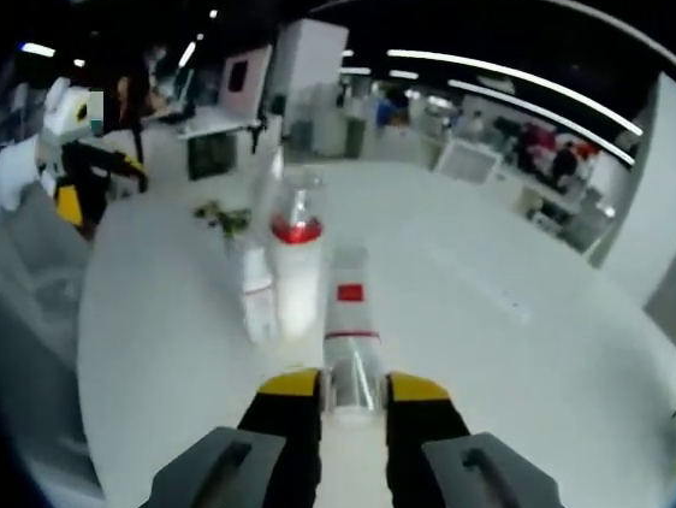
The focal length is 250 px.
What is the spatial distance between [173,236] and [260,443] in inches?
16.85

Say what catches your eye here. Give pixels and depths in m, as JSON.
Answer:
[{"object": "red-label tube", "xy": [349, 314], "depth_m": 0.127}, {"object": "bottles", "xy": [280, 273], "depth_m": 0.219}]

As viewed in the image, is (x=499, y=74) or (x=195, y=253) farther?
(x=499, y=74)

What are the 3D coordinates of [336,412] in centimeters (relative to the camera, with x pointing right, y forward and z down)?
(-0.2, 8.7, 6.2)

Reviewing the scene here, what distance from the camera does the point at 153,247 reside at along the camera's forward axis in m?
0.35

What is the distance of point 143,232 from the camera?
1.232 ft

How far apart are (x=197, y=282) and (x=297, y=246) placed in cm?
19.5

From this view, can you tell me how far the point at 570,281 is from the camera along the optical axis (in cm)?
45.3

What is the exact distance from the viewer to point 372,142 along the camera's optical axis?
2735 mm

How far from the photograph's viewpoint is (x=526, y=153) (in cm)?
269.8

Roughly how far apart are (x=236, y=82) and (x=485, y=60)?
12.066 feet

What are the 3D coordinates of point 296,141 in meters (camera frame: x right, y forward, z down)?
(-0.685, 3.779, -1.791)

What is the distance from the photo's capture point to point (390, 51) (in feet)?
10.44

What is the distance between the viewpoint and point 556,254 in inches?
22.36

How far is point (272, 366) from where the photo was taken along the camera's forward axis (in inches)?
9.14

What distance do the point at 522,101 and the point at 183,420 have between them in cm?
415.6

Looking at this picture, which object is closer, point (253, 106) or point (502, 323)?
point (502, 323)

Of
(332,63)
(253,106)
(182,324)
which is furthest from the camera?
(332,63)
